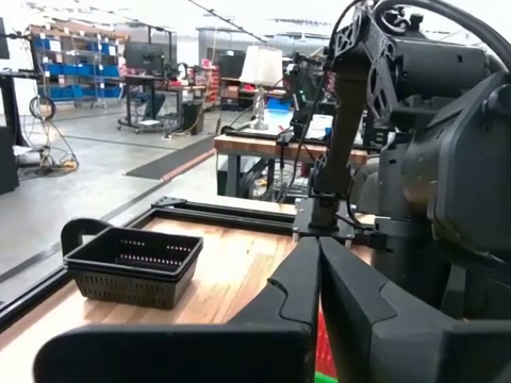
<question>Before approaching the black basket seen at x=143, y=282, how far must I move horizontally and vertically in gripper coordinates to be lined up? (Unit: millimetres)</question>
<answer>left by 204 mm, then down by 207 mm</answer>
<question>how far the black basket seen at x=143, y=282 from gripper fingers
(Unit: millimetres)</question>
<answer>roughly 408 mm</answer>
